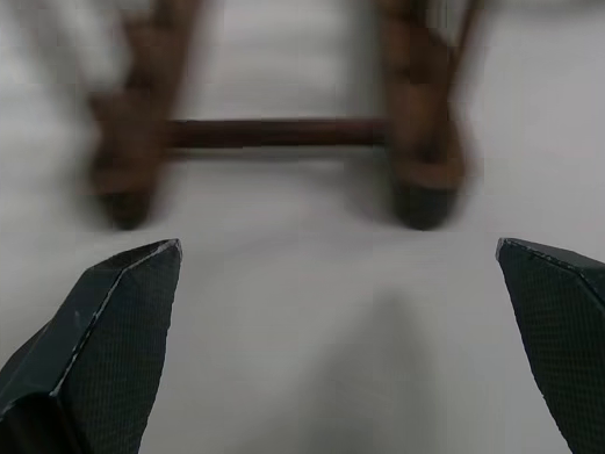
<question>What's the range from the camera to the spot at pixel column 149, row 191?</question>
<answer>The spot at pixel column 149, row 191 sits about 13.3 centimetres away.</answer>
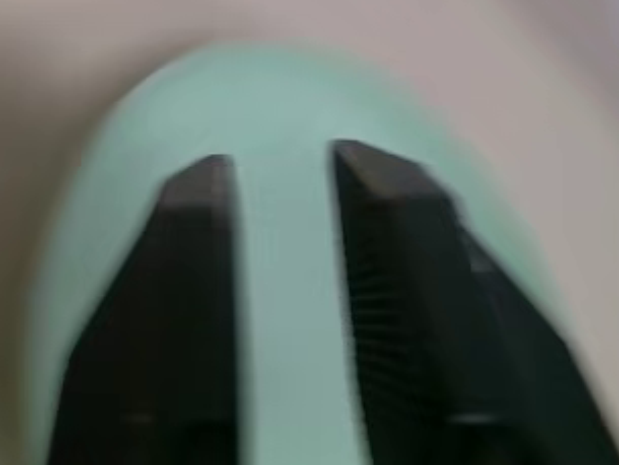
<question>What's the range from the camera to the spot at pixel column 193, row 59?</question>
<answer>The spot at pixel column 193, row 59 sits about 21.4 centimetres away.</answer>
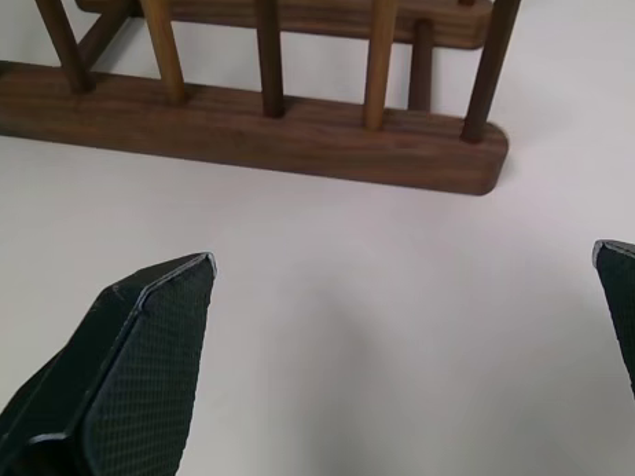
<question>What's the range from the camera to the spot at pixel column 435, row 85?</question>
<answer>The spot at pixel column 435, row 85 sits about 24.7 centimetres away.</answer>
